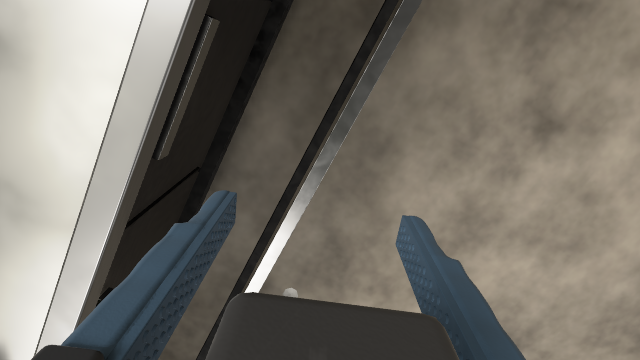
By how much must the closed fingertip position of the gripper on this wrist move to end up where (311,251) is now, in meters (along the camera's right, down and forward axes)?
(-0.030, 0.244, 1.077)

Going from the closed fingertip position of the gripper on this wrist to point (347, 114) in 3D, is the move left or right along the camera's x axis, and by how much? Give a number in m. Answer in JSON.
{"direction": "right", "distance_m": 0.052}

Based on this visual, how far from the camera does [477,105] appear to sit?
1066 mm

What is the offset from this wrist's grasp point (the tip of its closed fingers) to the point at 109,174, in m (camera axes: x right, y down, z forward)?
(-0.116, -0.022, 0.021)

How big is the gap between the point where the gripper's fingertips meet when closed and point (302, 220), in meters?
1.05

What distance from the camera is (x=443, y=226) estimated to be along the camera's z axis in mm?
1204

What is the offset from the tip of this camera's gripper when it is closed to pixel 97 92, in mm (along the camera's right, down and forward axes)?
(-123, -68, 21)

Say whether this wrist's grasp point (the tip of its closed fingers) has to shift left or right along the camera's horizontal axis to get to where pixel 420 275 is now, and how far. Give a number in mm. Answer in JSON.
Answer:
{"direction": "right", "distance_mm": 40}

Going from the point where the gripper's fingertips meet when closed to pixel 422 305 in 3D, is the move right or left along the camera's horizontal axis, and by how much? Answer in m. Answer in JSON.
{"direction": "right", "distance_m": 0.038}

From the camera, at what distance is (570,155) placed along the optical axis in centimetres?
111.3

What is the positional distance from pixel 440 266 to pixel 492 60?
109.1 centimetres

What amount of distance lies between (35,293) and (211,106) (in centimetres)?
66.3

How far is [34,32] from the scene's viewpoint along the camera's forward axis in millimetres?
179

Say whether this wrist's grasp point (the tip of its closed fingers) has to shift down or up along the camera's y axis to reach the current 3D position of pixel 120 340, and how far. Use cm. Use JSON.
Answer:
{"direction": "down", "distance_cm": 1.7}

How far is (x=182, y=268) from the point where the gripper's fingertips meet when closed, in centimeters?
7.7

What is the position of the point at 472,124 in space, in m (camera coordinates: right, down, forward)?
(0.490, -0.178, 1.085)

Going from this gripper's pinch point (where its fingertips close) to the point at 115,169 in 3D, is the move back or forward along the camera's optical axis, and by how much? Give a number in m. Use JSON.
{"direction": "forward", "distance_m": 0.020}

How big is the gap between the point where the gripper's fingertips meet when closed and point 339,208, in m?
1.03

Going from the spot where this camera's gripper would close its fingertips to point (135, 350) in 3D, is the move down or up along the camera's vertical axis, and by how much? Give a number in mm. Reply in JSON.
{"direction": "down", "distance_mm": 19}

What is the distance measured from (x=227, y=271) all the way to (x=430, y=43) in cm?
105.0
